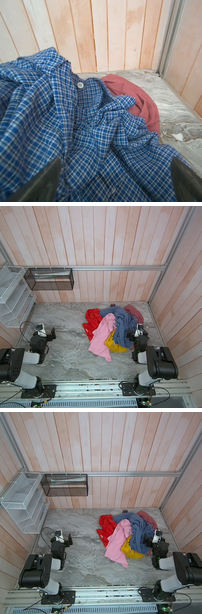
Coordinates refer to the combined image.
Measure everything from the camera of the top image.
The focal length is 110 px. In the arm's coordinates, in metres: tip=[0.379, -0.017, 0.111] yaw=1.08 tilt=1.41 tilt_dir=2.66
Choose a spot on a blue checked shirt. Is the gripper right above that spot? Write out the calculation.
Blue checked shirt: at (66, 122)
Going straight down, the gripper lands at: (115, 193)
Gap right in the picture ≈ -0.055 m
Gap up in the picture ≈ 0.044 m
Picture right, in the arm's axes = (cos(yaw), sin(yaw)) = (cos(1.08), sin(1.08)) = (0.471, 0.882)
Picture up, in the arm's axes = (-sin(yaw), cos(yaw)) = (-0.882, 0.471)
Move = gap right · picture right + gap up · picture up = -0.055 · (0.471, 0.882) + 0.044 · (-0.882, 0.471) = (-0.065, -0.028) m
Goal = tip + move = (0.379, -0.017) + (-0.065, -0.028) = (0.314, -0.045) m
Length of the move = √((-0.065)² + (-0.028)²) = 0.071 m
Lined up (within 0.02 m)? 0.071 ≥ 0.02, so no
